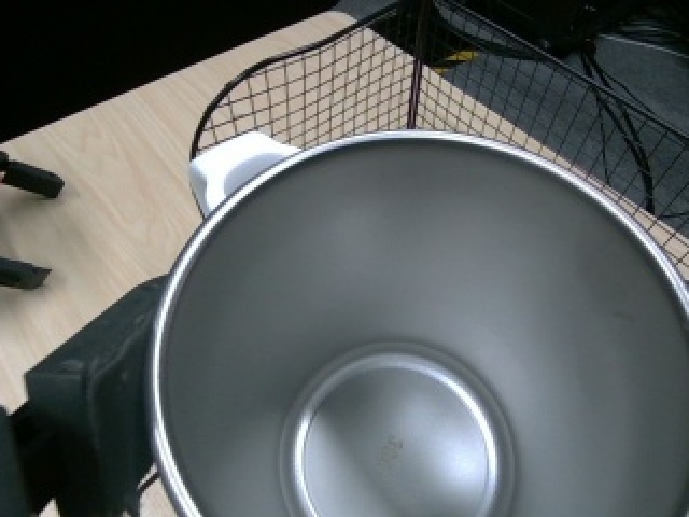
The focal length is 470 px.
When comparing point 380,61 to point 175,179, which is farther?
point 380,61

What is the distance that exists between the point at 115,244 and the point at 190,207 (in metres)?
0.068

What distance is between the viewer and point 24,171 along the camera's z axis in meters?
0.404

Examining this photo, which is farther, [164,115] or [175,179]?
[164,115]

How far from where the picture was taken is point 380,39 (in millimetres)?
579

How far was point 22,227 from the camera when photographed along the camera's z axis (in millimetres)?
418

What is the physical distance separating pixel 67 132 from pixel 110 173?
8.3 cm

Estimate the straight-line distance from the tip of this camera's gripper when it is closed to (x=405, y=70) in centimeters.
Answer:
48.5

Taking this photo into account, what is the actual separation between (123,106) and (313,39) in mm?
234

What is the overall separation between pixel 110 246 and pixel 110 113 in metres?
0.180

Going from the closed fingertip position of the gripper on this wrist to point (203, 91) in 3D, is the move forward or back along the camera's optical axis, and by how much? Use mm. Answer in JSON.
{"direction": "forward", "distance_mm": 404}

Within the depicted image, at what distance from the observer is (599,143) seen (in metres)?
1.317

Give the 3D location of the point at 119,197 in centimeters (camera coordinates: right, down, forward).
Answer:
(-20.3, -5.6, 43.5)

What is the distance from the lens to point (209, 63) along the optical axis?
1.792ft

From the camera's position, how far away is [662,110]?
1.396m

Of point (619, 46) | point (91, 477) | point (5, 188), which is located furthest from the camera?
point (619, 46)

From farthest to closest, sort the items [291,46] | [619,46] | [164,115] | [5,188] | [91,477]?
1. [619,46]
2. [291,46]
3. [164,115]
4. [5,188]
5. [91,477]

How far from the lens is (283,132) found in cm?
47.8

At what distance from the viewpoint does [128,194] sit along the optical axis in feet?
1.428

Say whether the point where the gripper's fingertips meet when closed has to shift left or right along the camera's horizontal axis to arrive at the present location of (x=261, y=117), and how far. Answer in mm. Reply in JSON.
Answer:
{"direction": "left", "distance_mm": 100}

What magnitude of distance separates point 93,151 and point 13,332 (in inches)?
7.60

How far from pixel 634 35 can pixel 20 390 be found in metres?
2.026

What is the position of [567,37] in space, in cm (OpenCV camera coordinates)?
(72.1, -71.4, 146.3)

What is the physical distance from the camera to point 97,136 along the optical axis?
1.577 feet

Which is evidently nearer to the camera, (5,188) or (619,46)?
(5,188)

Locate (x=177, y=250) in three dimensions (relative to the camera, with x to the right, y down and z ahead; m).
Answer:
(-0.138, -0.006, 0.398)

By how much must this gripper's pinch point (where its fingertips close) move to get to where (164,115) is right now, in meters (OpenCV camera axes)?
(-0.201, -0.155, 0.385)
